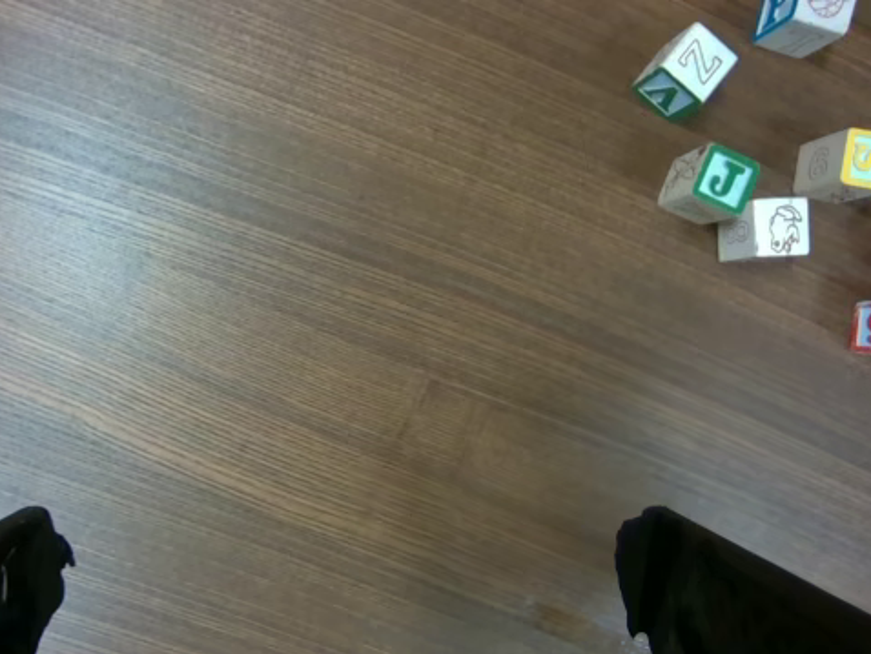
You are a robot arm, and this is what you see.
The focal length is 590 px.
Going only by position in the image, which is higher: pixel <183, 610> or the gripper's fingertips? The gripper's fingertips.
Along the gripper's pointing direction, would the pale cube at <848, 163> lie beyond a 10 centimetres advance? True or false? True.
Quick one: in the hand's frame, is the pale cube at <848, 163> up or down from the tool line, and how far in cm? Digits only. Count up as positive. 1.5
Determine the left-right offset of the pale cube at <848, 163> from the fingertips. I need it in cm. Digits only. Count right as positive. 26.5
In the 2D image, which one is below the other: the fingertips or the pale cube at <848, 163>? The fingertips.
